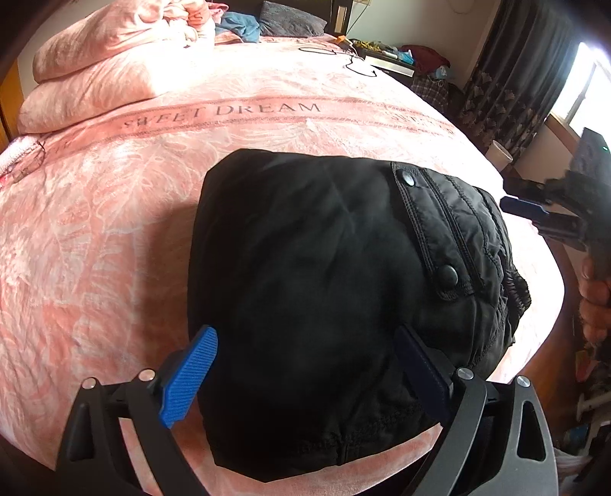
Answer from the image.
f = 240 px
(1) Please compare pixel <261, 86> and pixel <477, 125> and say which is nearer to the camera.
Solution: Pixel <261, 86>.
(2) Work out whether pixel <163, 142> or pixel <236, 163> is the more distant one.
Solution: Pixel <163, 142>.
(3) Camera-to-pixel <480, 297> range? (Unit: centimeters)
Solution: 12.5 centimetres.
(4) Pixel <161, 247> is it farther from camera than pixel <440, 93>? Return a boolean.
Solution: False
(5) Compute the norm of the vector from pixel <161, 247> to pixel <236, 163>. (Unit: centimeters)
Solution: 11.6 centimetres.
